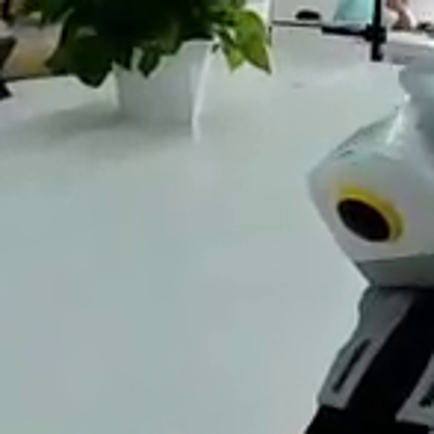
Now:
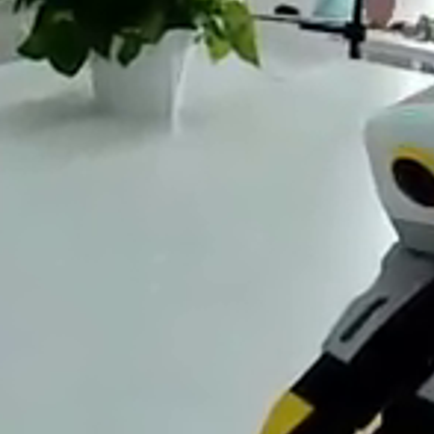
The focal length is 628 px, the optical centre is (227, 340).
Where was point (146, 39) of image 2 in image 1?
[164, 51]
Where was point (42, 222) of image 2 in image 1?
[70, 221]
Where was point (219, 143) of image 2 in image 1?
[235, 146]
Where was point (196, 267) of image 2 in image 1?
[206, 255]
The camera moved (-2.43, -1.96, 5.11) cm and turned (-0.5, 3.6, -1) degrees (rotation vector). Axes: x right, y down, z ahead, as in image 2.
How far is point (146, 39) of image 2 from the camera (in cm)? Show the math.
In image 1: (164, 51)
Lens distortion: too large to triangulate
Depth by eye ≈ 72.0 cm
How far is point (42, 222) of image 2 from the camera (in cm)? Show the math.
In image 1: (70, 221)
Lens distortion: too large to triangulate
Depth by eye ≈ 48.4 cm
